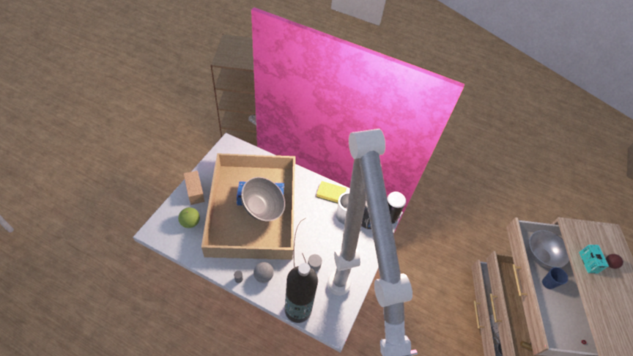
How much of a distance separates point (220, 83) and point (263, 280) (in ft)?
4.764

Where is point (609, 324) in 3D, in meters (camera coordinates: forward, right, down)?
(1.674, 1.166, 0.584)

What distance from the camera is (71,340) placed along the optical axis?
199.6cm

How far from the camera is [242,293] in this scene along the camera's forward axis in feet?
4.445

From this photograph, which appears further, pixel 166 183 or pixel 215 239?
pixel 166 183

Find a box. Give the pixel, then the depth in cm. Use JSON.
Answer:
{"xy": [193, 187], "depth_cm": 151.5}

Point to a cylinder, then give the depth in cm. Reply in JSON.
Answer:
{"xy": [315, 261], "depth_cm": 140.1}

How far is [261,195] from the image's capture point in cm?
150.4

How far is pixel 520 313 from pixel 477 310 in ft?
0.676

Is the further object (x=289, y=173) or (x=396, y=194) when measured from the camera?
(x=289, y=173)

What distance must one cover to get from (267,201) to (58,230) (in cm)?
153.1

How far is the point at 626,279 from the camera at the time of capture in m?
1.803

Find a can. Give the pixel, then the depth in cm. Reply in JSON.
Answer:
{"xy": [395, 205], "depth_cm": 146.5}

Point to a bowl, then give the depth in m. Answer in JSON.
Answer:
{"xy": [262, 199], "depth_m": 1.501}

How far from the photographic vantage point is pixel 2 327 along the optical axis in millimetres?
2005

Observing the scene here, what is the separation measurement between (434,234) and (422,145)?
3.381 ft

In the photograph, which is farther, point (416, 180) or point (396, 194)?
point (416, 180)

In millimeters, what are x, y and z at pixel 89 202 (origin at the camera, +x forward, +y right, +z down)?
(2455, -1339, 145)

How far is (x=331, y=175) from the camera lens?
2.068m

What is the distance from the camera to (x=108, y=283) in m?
2.176

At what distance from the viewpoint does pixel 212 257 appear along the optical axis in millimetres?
1419
